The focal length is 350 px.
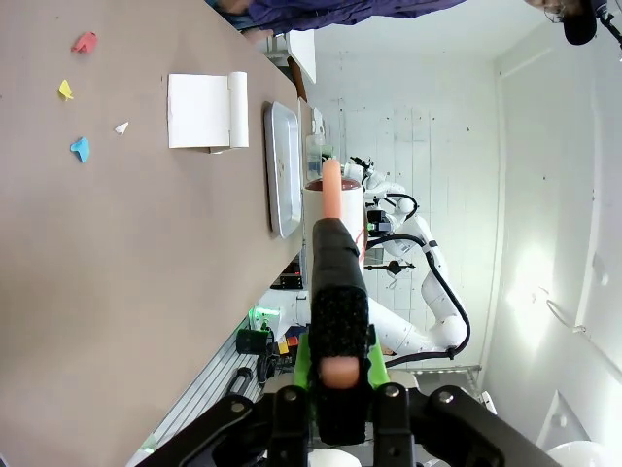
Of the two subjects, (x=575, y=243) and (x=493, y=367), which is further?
(x=493, y=367)

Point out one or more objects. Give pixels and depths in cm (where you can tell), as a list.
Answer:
- white drum [313,206]
- desk [117,292]: 33.0 cm

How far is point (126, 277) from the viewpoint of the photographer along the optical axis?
34.9 centimetres

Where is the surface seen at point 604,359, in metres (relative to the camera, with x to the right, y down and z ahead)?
(1.798, 0.738, 1.531)

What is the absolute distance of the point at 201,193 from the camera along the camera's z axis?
0.530 metres

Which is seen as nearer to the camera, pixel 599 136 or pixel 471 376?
pixel 599 136

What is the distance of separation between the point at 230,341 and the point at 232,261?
0.426 m

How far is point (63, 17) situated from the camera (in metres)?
0.217

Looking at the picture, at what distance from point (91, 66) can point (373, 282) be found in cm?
392.4

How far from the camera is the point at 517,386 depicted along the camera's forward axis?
2827 mm

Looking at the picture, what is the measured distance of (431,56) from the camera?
339.2 cm

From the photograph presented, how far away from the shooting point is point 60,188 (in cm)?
25.2

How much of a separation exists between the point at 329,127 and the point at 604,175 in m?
2.838

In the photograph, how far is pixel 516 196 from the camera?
10.209ft

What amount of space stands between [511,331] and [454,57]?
9.810ft

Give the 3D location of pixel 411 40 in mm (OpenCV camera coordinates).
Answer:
(1023, -2025, 3123)

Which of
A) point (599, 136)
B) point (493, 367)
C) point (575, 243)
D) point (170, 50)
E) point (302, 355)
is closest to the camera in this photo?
point (302, 355)

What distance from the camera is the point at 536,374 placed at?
2463mm
